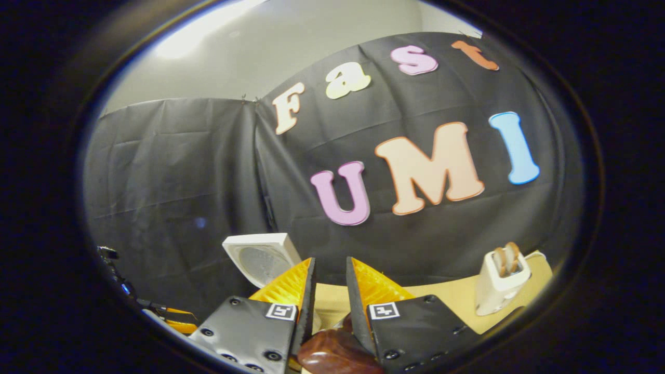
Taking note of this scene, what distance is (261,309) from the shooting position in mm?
55

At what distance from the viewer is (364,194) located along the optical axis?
64.9cm

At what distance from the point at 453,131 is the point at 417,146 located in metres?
0.163

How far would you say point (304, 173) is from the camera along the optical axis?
82.1 centimetres

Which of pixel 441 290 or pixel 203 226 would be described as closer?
pixel 441 290

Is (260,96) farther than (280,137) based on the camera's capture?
Yes

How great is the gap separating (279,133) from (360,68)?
620 millimetres

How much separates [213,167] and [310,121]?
1.996ft

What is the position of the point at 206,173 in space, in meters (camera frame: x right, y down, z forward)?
(-0.664, -0.108, 0.701)

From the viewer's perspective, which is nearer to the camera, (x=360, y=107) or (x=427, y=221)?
(x=427, y=221)

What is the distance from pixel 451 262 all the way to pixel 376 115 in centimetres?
72.7

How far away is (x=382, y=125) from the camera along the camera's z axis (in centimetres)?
57.6

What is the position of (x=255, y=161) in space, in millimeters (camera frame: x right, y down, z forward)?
(-474, -212, 959)

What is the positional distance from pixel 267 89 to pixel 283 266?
1.355 m

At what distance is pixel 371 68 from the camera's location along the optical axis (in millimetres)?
554

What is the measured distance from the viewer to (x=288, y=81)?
851 millimetres

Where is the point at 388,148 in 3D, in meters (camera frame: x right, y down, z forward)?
(0.209, -0.181, 0.572)

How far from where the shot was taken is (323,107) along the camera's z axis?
73.5cm

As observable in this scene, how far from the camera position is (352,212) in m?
0.685

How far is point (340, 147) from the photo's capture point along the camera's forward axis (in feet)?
2.276

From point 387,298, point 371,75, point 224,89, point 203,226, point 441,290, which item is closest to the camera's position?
point 387,298

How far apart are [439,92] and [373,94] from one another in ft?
0.934

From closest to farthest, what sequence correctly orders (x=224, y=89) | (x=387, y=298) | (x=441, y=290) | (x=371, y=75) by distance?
(x=387, y=298)
(x=441, y=290)
(x=371, y=75)
(x=224, y=89)
